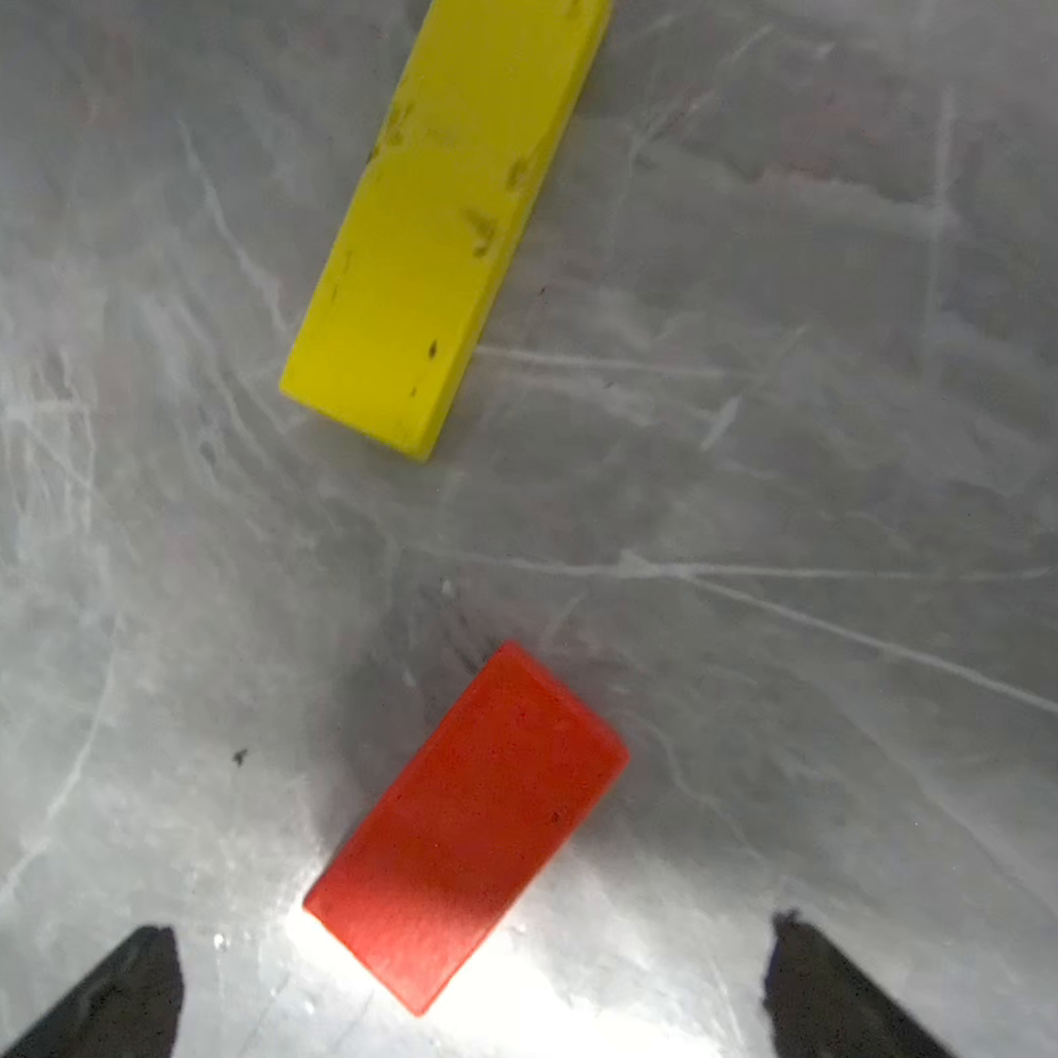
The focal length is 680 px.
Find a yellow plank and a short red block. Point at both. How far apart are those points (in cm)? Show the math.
Yellow plank: at (445, 208), depth ≈ 12.3 cm
Short red block: at (466, 827), depth ≈ 12.1 cm
Offset across the image ≈ 10.3 cm
Depth offset = 12.3 - 12.1 = 0.2 cm
Distance = sqrt(offset across the image^2 + depth offset^2) = sqrt(10.3^2 + 0.2^2) = 10.3 cm
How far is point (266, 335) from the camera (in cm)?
14.0
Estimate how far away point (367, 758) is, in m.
0.14
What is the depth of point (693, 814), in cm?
13.2
